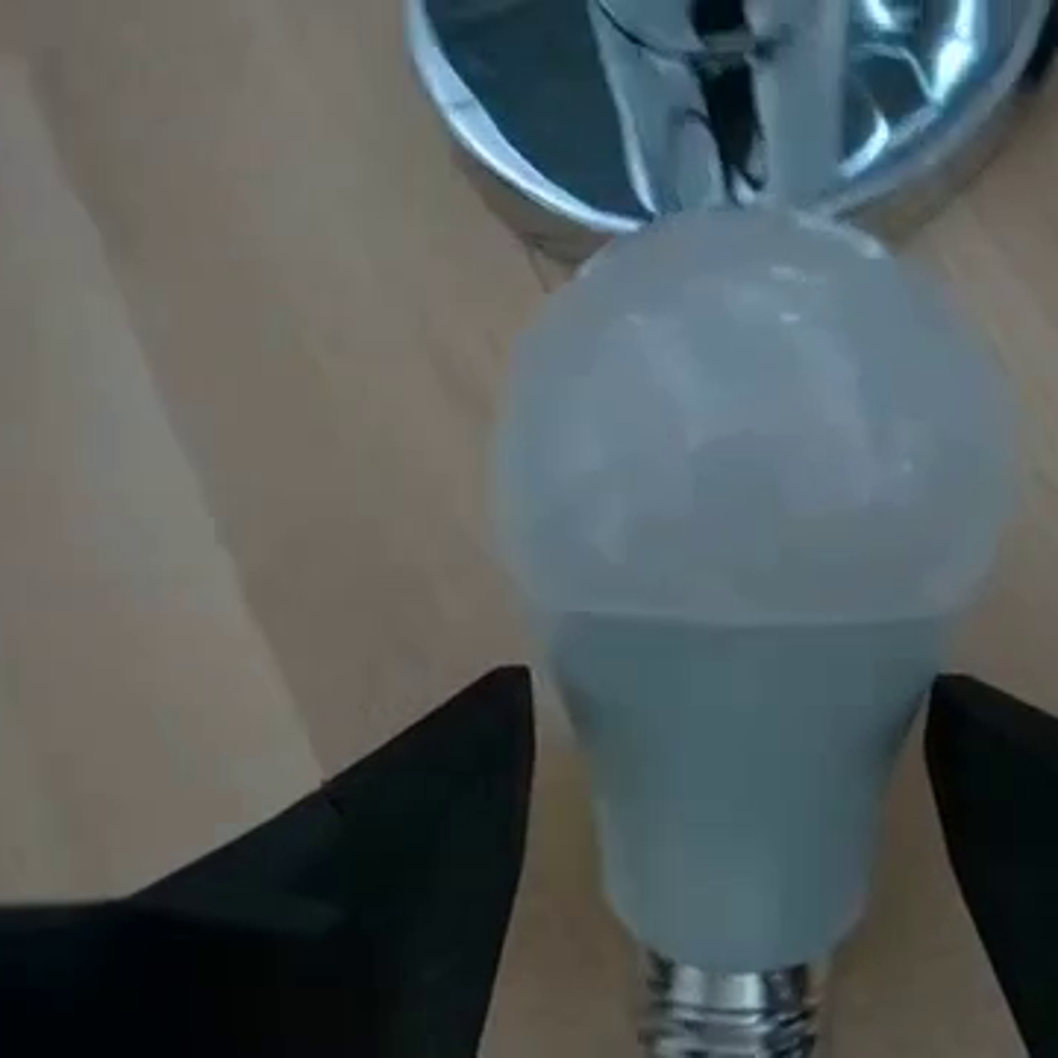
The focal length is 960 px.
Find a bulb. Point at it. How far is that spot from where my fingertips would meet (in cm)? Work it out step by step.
Where the fingertips would meet: at (733, 696), depth ≈ 10.9 cm
Bulb: at (750, 442), depth ≈ 9.4 cm
Forward = object depth - fingertip depth = 9.4 - 10.9 = -1.5 cm
Right of the fingertips ≈ 0.0 cm
Down from the fingertips ≈ -2.7 cm
Total distance = √(forward² + right² + down²) = √((-1.5)² + 0.0² + (-2.7)²) = 3.1 cm
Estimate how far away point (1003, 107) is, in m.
0.135
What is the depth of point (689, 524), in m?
0.094
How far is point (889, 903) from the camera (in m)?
0.132
